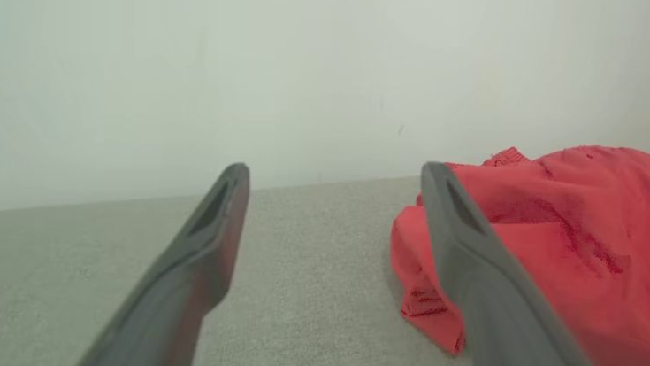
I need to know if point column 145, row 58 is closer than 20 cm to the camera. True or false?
false
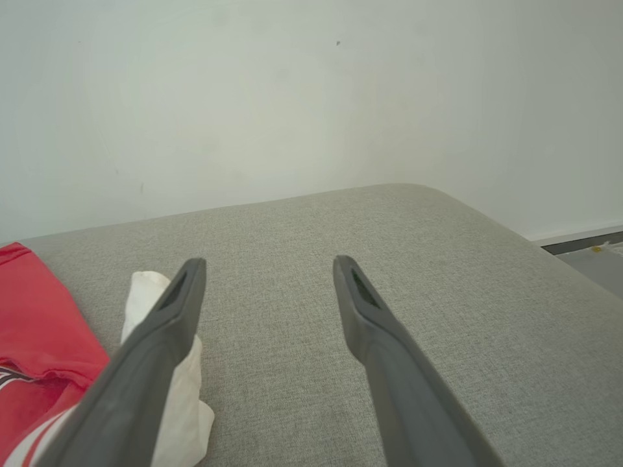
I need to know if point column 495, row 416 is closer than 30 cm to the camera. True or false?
true
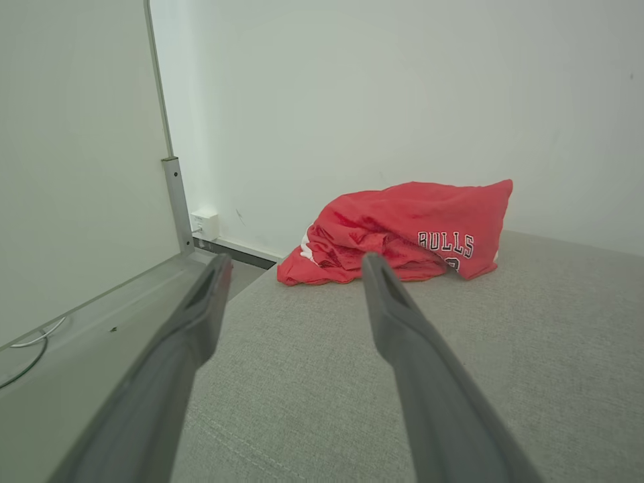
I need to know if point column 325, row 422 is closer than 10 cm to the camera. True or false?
false
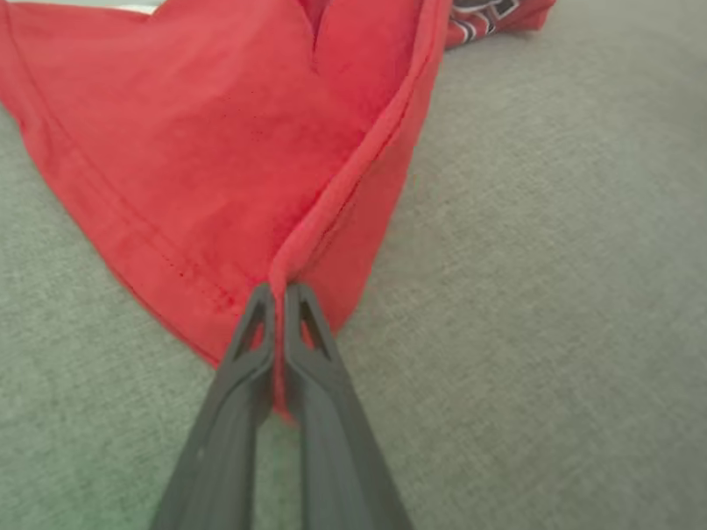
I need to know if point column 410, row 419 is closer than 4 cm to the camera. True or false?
false
